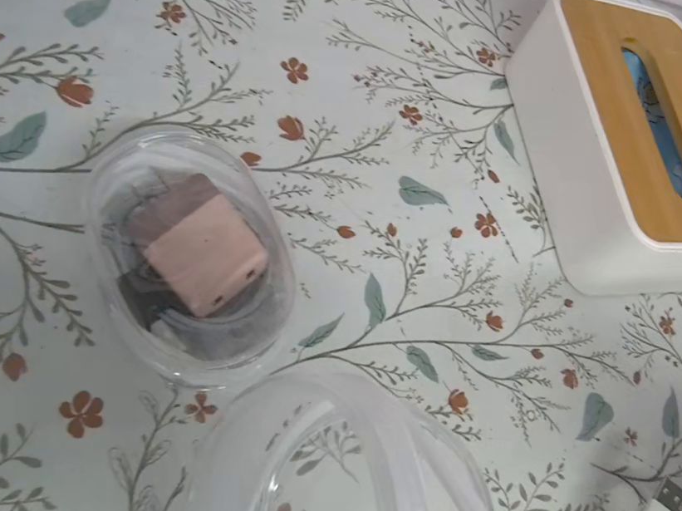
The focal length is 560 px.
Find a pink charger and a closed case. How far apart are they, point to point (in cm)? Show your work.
Pink charger: at (202, 251), depth ≈ 24.0 cm
Closed case: at (251, 339), depth ≈ 25.4 cm
Offset in the image plane ≈ 3.9 cm
Depth offset = 25.4 − 24.0 = 1.4 cm
Straight-line distance = √(offset in the image plane² + depth offset²) = √(3.9² + 1.4²) = 4.1 cm
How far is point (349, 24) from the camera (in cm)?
34.4
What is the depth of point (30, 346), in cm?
22.3
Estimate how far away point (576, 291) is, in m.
0.341
